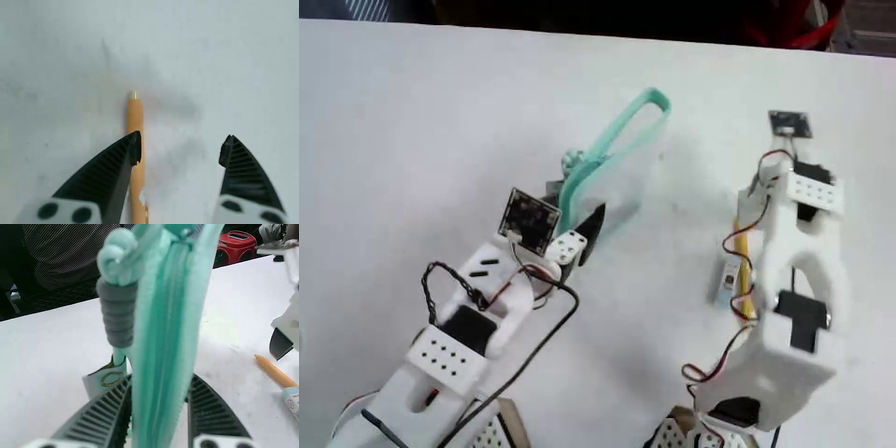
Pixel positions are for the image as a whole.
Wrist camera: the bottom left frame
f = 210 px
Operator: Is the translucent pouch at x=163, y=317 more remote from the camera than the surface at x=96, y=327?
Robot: nope
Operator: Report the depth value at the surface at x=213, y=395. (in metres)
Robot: 0.105m
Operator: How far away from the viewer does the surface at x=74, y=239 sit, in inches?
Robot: 26.0in
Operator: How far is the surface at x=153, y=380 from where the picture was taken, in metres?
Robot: 0.106m
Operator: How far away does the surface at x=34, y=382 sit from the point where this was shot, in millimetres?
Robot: 282mm
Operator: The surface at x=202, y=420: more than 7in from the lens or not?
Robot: nope
